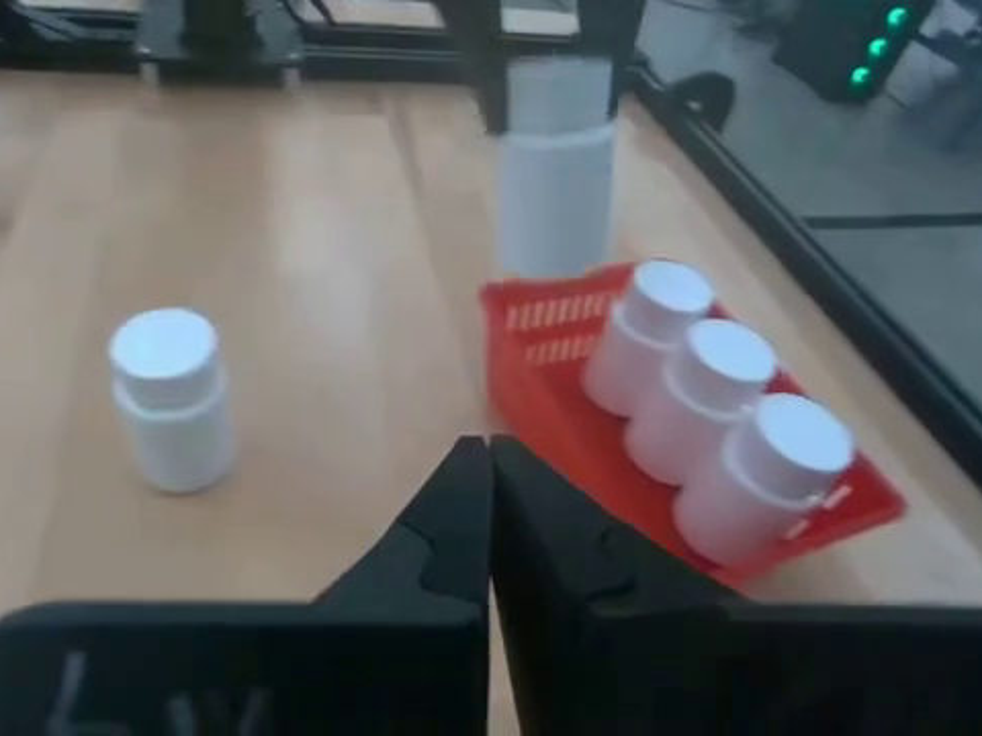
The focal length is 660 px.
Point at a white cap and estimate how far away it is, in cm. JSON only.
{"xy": [164, 340], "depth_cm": 23.5}
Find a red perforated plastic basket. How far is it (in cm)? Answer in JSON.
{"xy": [541, 313], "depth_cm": 32.3}
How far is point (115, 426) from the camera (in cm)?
29.0
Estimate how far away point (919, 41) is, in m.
2.924
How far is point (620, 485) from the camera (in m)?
0.301
